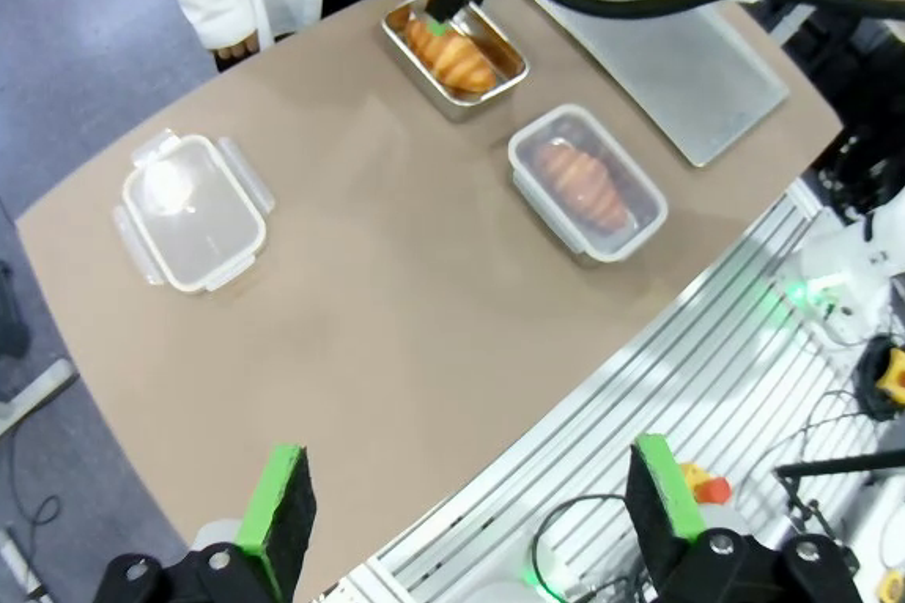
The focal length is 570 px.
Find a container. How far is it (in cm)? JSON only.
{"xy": [570, 126], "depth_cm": 69.9}
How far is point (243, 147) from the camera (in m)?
0.653
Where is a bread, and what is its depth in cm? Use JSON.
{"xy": [450, 55], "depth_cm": 68.9}
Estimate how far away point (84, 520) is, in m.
1.240
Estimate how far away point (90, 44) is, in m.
1.596
